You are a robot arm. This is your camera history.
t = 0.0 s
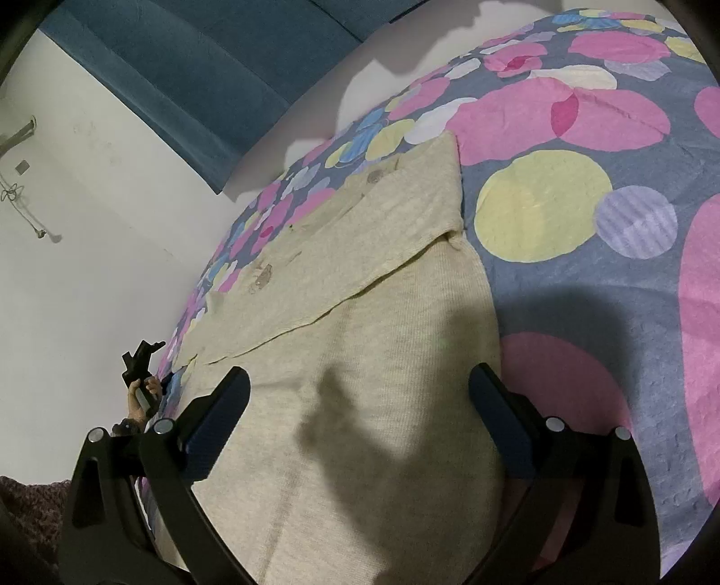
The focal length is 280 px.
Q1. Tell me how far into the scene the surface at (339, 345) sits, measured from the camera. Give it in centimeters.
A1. 18.0 cm

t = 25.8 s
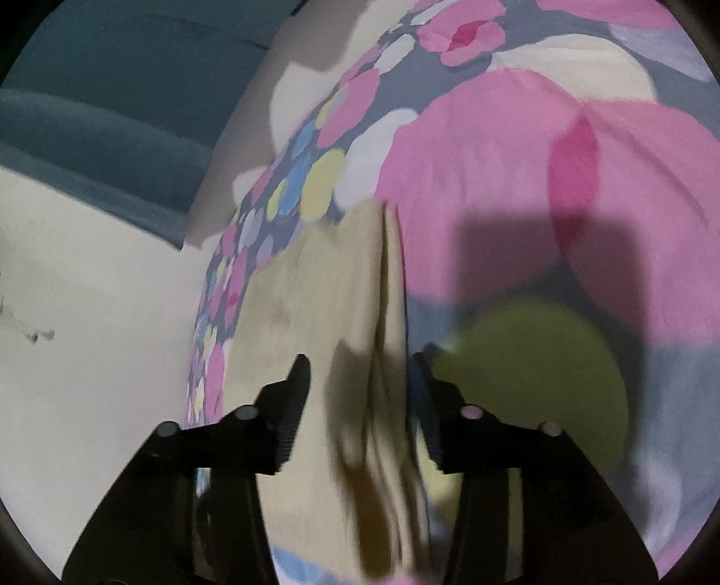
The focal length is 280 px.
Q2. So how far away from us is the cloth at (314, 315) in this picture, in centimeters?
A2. 19.5 cm

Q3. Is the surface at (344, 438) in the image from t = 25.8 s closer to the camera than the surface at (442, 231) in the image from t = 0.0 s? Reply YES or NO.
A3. YES

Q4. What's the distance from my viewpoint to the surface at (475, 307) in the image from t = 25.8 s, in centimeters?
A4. 12.0 cm

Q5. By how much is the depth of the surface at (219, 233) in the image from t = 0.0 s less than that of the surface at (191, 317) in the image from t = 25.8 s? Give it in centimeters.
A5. 17.6 cm

